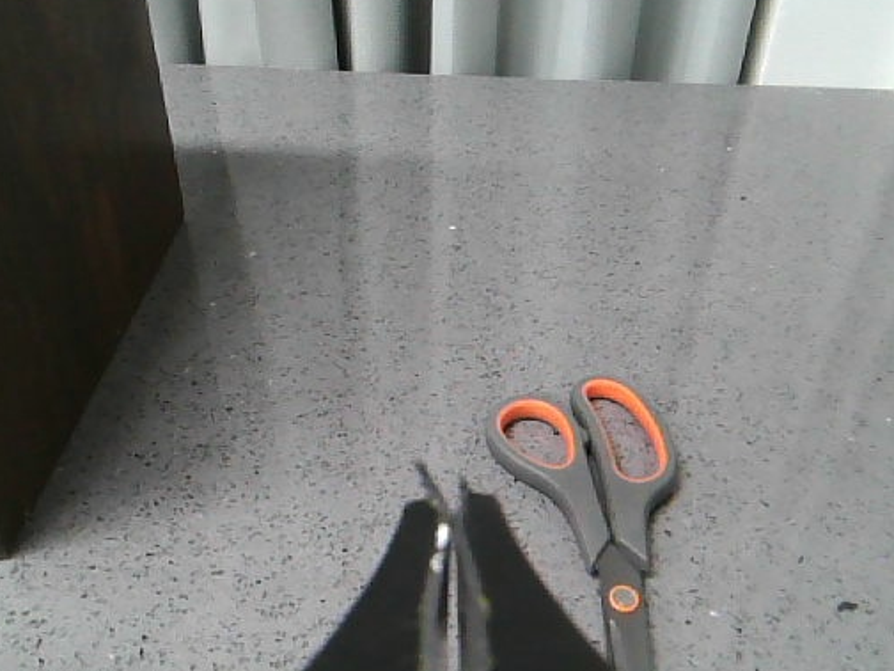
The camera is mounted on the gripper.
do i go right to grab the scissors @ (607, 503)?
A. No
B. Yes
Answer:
B.
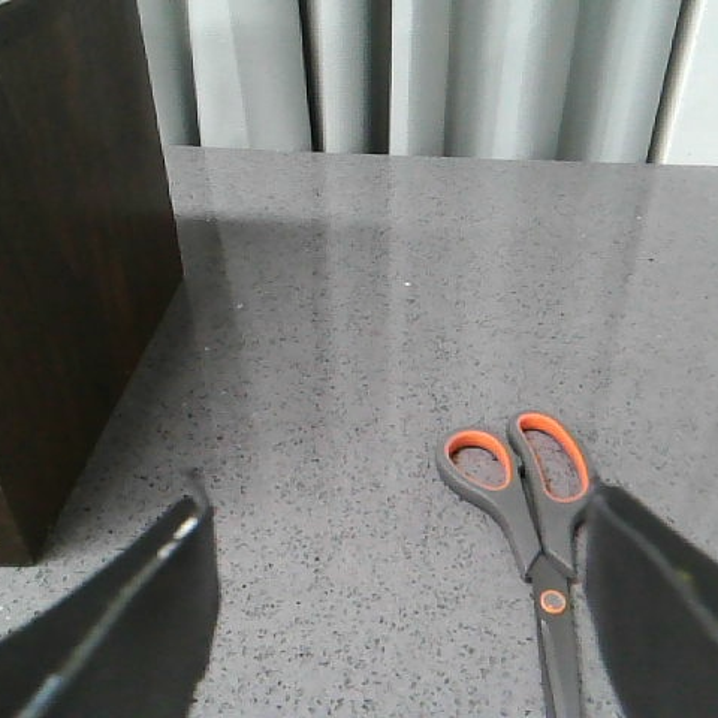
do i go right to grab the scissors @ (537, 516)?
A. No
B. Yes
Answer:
B.
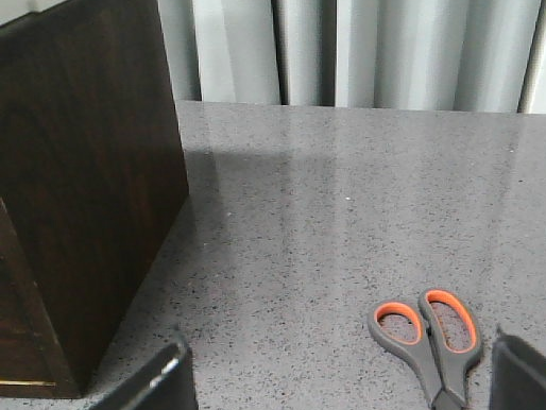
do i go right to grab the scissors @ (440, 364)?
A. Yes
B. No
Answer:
A.
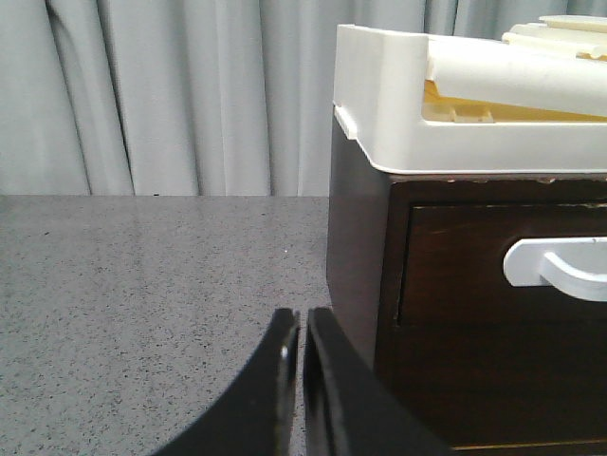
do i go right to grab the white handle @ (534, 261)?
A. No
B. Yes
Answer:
B.
